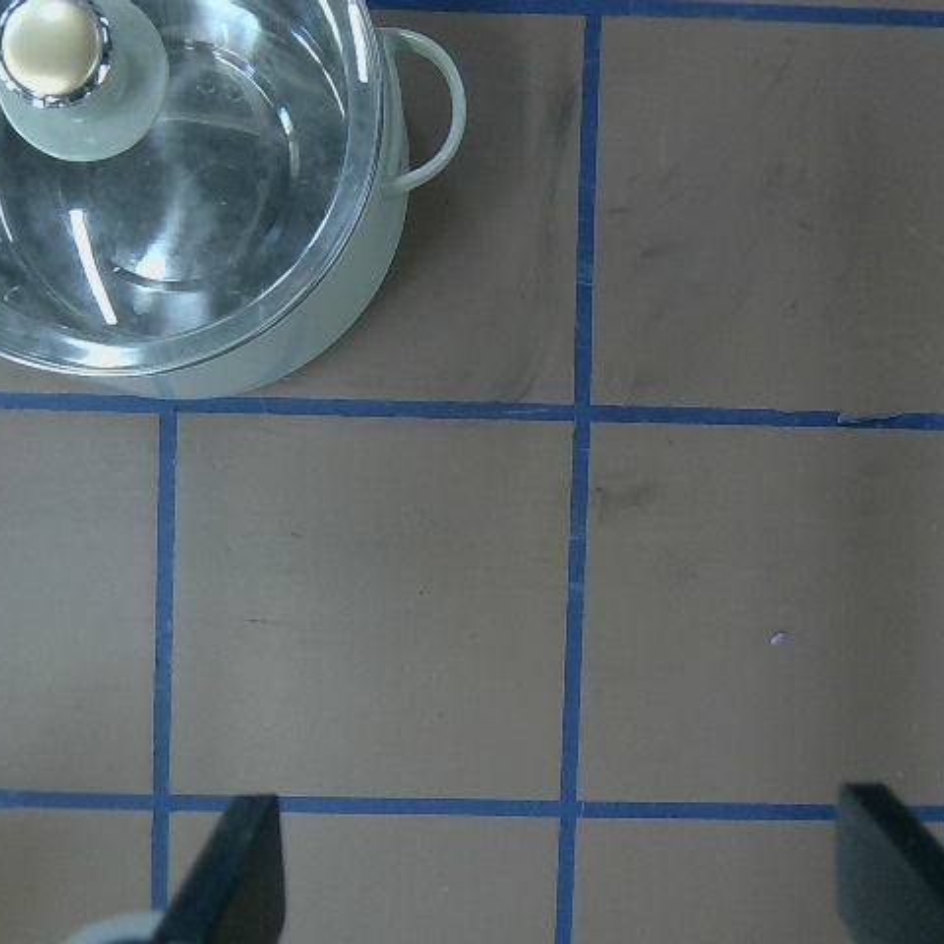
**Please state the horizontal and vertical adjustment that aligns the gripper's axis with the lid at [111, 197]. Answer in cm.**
left by 20.5 and up by 17.0

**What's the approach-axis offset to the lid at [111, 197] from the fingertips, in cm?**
32.4

